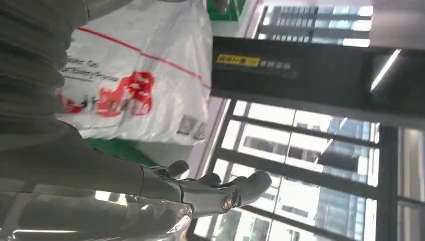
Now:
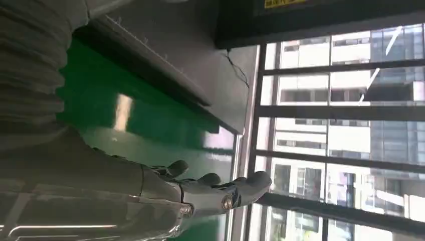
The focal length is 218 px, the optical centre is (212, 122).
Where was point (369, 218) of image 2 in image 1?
out of view
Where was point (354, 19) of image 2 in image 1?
[294, 96]
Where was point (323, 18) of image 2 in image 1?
[267, 86]
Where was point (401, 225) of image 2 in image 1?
out of view
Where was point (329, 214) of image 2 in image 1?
out of view
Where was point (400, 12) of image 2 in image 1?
[333, 102]
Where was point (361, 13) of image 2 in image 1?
[301, 92]
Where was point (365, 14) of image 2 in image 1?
[304, 94]
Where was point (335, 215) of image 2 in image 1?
out of view
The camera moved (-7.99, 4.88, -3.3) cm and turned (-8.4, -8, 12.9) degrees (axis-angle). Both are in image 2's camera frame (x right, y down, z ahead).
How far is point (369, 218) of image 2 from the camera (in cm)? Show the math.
In image 1: out of view, so can't triangulate
Estimated depth ≈ 221.7 cm
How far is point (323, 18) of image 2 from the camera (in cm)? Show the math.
In image 1: (267, 86)
Lens distortion: small
Corrected for the turn = (267, 86) rotated by (8.4, 8, -12.9) degrees = (289, 34)
Parallax in x = 289 − 323 = -34 px
Pixels from centre = 289 − 212 = 77 px
Depth = (focal length × move right − pixels from centre × move ahead) ÷ parallax = (218 × (-7.99) − 77 × (-3.3)) ÷ (-34) = (-1741.82 − (-254.1)) ÷ (-34) = -1487.72 ÷ (-34) = 43.8 cm
